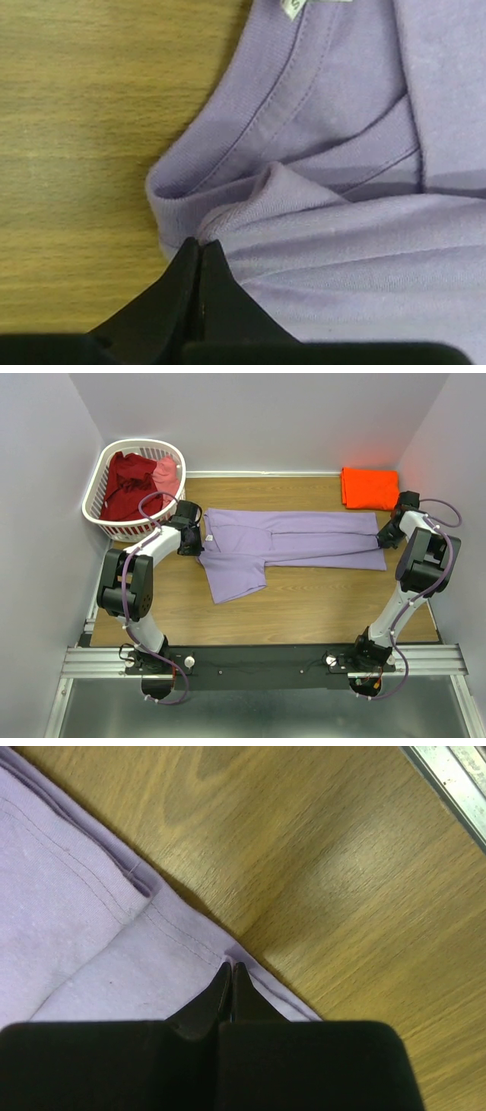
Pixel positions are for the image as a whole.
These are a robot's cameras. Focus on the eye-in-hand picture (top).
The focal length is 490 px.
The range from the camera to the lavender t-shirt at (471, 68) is 169 mm.
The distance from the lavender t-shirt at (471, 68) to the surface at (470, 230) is 58 mm.
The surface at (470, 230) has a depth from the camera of 182 mm.
